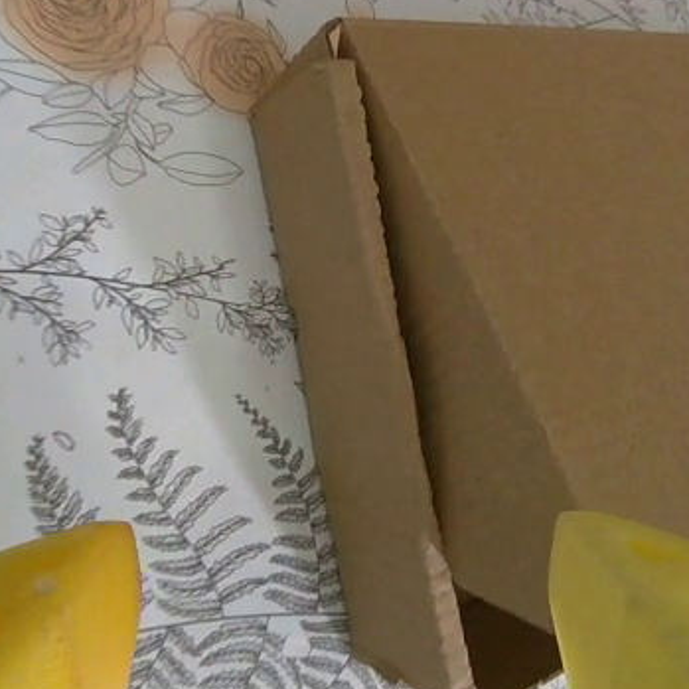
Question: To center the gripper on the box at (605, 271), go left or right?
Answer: right

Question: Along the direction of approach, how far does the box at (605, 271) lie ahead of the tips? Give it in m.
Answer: 0.075

